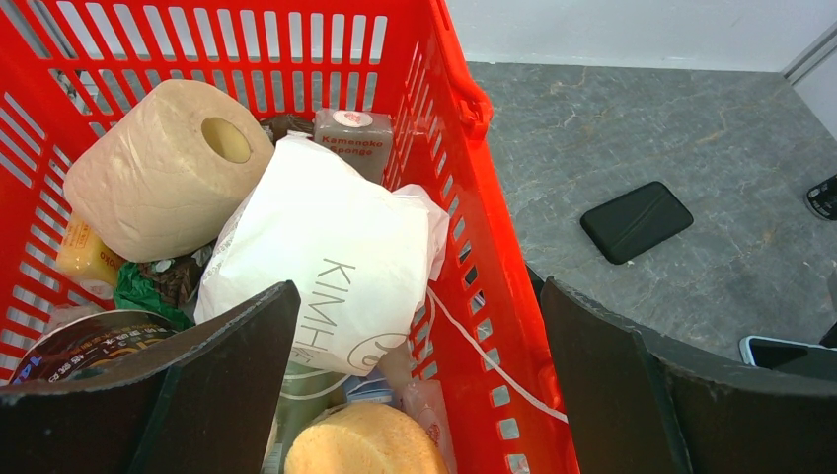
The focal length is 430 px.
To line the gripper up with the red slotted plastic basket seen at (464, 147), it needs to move 25mm to the right.
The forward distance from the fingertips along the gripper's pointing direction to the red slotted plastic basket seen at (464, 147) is 114mm.
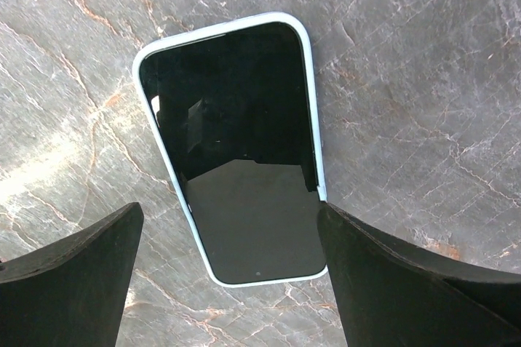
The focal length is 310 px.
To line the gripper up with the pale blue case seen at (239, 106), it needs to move 5mm to the right.
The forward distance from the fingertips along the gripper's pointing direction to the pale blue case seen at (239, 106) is 35mm.
